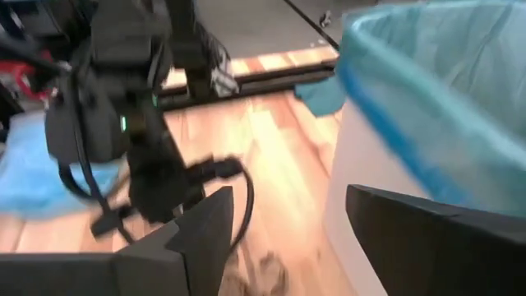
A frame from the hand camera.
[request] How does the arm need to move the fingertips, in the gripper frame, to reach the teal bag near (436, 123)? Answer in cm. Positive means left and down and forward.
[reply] (-7.5, -2.1, 3.3)
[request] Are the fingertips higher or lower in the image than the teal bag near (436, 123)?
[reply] lower
